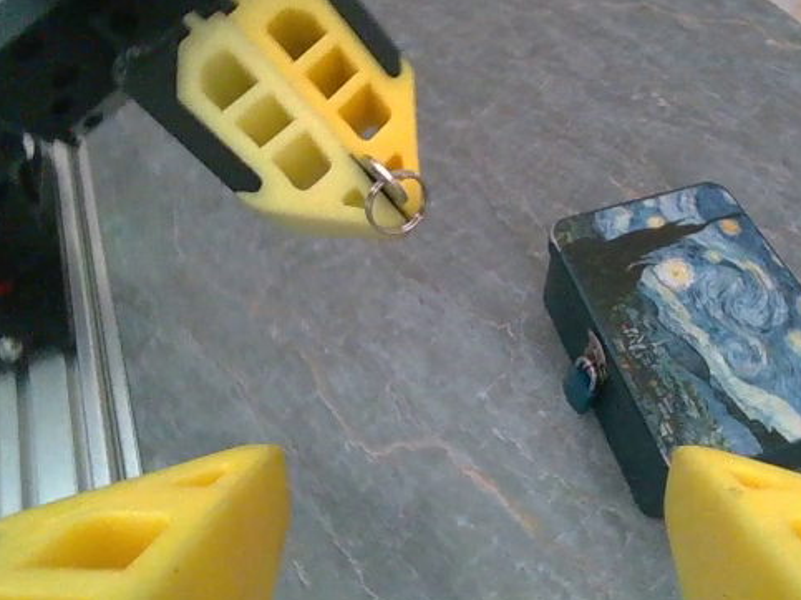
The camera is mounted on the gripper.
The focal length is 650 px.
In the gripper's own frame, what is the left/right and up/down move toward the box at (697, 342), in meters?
right 0.12, down 0.14
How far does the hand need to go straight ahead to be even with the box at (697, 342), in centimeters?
23
